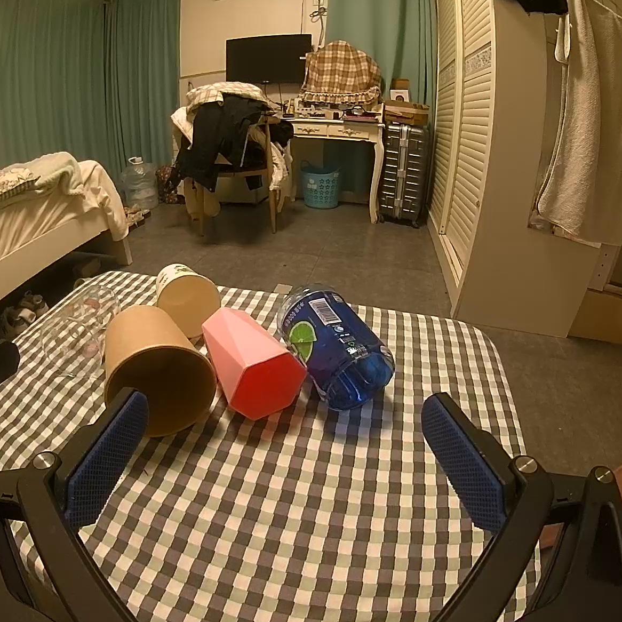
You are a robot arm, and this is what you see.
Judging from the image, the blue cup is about 120 mm long.
